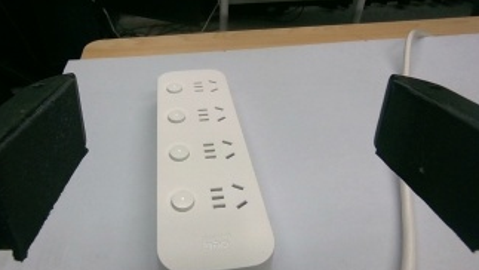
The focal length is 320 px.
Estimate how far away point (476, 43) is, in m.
0.450
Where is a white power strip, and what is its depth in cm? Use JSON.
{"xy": [215, 236], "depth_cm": 18.3}
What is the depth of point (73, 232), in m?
0.217
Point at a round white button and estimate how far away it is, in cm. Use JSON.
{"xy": [178, 153], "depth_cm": 23.3}
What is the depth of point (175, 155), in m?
0.232
